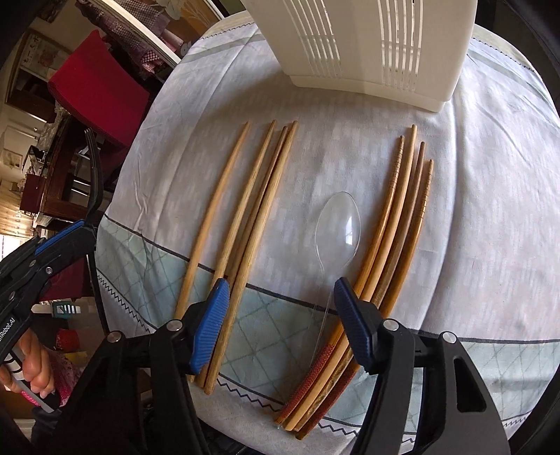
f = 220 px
please estimate depth for the point at column 240, row 256
1) 5.4cm
2) 9.0cm
3) 15.0cm
3
How far apart, point to point, are the point at column 335, row 290 and the point at column 338, row 379?
1) 12.7cm
2) 50.1cm
3) 25.2cm
4) 6.4cm
4
At what distance from the camera does the point at column 382, row 327 appear?
1) 15.0cm
2) 3.4cm
3) 7.1cm
4) 31.6cm
3
Tell me the distance between the point at column 370, row 69 and the point at column 382, row 327.
1) 15.3cm
2) 51.1cm
3) 27.9cm
4) 8.4cm
1
the depth at the point at column 335, row 290?
1) 34.7cm
2) 6.4cm
3) 11.3cm
4) 19.8cm
3
How far off is the point at column 274, row 284 from the point at column 240, row 256?
1) 1.6cm
2) 6.1cm
3) 12.1cm
4) 3.1cm
4
How far away does the point at column 338, row 379 sit from the point where this was shot?
1) 3.8cm
2) 11.1cm
3) 6.5cm
4) 2.2cm
2
